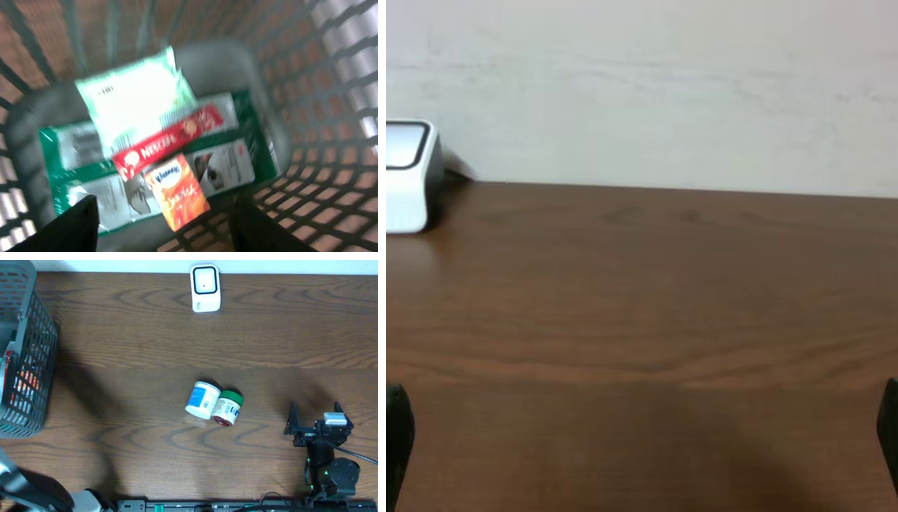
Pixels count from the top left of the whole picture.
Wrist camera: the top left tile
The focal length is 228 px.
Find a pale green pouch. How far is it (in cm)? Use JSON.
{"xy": [137, 94], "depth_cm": 28.2}
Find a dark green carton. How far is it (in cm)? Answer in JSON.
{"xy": [77, 151], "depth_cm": 27.0}
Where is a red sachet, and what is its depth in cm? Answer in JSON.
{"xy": [165, 140], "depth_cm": 29.1}
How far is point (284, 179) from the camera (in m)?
0.32
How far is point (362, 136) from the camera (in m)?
0.26
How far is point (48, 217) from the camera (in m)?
0.26
